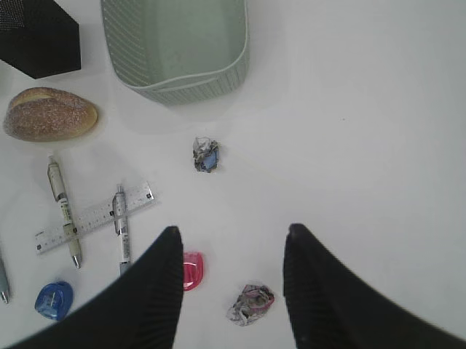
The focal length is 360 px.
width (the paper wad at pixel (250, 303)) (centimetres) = 3.4
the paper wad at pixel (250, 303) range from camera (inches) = 14.9
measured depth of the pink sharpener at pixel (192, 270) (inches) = 15.8
